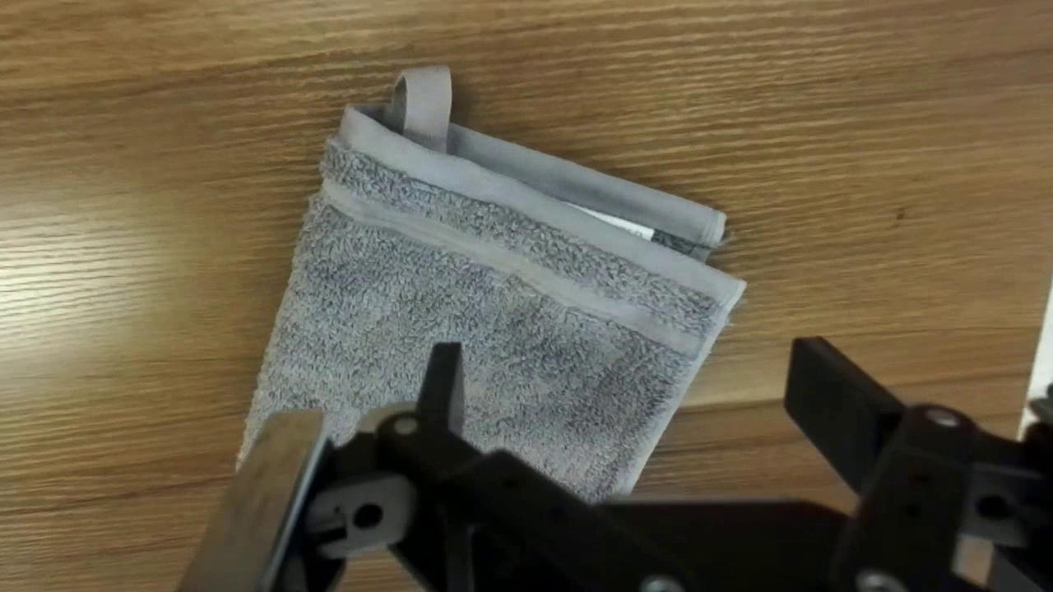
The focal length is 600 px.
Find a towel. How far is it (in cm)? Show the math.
Pixel: (473, 243)
Endpoints: (295, 250), (699, 367)
Span in the image = √((699 - 295)² + (367 - 250)²) = 421 px
Physical span ≈ 17.1 cm
Depth = focal length × physical span / span in the image = 600 × 17.1 / 421 = 24.4 cm
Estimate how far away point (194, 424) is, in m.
0.284
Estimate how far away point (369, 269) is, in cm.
24.2
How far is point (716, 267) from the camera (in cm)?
25.5
